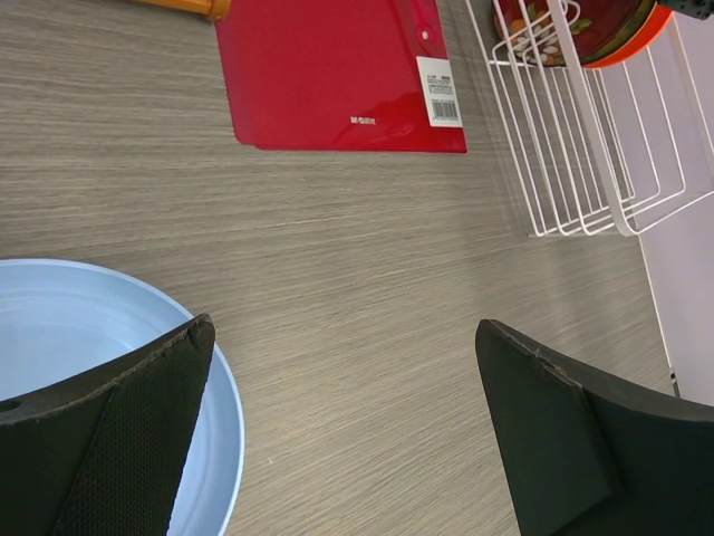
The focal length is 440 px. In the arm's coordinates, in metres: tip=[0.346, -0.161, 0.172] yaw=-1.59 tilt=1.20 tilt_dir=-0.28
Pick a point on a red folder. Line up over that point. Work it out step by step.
Red folder: pixel (348, 75)
Going straight down, the gripper lands at: (213, 349)
Error right in the image ≈ 0.093 m
Error up in the image ≈ 0.232 m
Image right, in the arm's axes = (cos(yaw), sin(yaw)) = (cos(-1.59), sin(-1.59)) = (-0.019, -1.000)
Image up, in the arm's axes = (-sin(yaw), cos(yaw)) = (1.000, -0.019)
Move = error right · image right + error up · image up = 0.093 · (-0.019, -1.000) + 0.232 · (1.000, -0.019) = (0.230, -0.097) m
Goal = tip + move = (0.346, -0.161) + (0.230, -0.097) = (0.576, -0.258) m
Length of the move = √(0.230² + (-0.097)²) = 0.250 m
Lined up before the move (within 0.02 m)? 0.250 ≥ 0.02, so no
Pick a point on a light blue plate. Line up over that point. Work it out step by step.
Light blue plate: pixel (73, 317)
Going straight down, the gripper lands at: (213, 349)
Error right in the image ≈ -0.077 m
Error up in the image ≈ 0.013 m
Image right, in the arm's axes = (cos(yaw), sin(yaw)) = (cos(-1.59), sin(-1.59)) = (-0.019, -1.000)
Image up, in the arm's axes = (-sin(yaw), cos(yaw)) = (1.000, -0.019)
Move = error right · image right + error up · image up = -0.077 · (-0.019, -1.000) + 0.013 · (1.000, -0.019) = (0.014, 0.077) m
Goal = tip + move = (0.346, -0.161) + (0.014, 0.077) = (0.360, -0.084) m
Length of the move = √(0.014² + 0.077²) = 0.078 m
Lined up before the move (within 0.02 m)? 0.078 ≥ 0.02, so no
